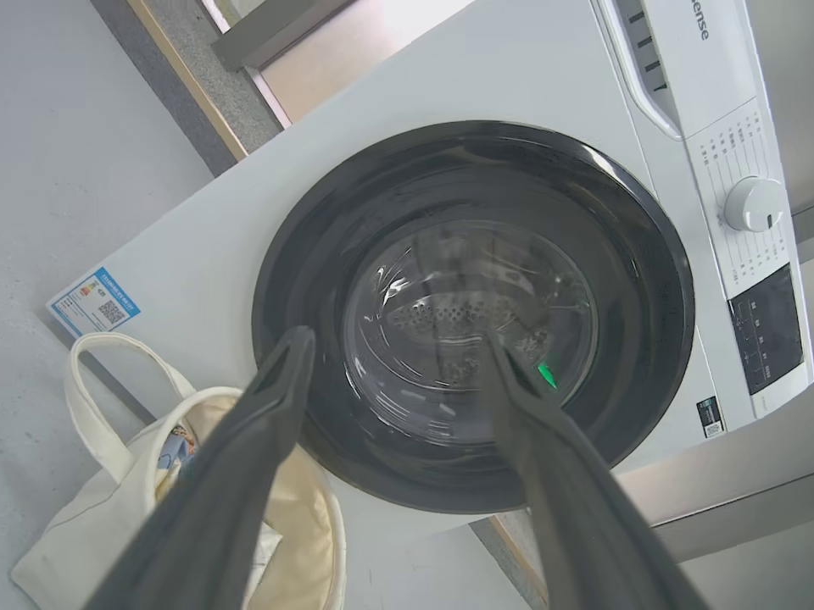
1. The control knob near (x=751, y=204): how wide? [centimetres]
About 5.7 cm.
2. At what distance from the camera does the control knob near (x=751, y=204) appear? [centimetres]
About 39.5 cm.
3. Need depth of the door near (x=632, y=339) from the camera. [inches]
About 17.8 in.
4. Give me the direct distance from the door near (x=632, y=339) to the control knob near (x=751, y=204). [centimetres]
About 17.4 cm.
